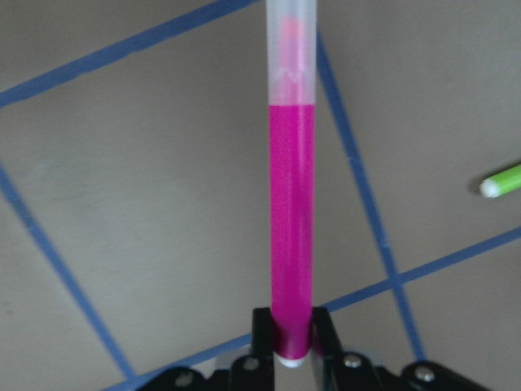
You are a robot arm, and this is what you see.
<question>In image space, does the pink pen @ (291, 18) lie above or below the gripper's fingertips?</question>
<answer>above</answer>
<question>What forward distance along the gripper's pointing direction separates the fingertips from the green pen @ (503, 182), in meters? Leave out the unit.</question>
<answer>0.131</answer>
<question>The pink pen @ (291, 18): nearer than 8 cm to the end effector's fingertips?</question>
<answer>nope</answer>
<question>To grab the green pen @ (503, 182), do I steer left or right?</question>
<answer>right</answer>
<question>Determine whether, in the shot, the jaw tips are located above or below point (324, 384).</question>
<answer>above</answer>
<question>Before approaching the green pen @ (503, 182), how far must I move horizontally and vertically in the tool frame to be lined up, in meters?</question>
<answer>0.169 to the right; 0.053 up</answer>
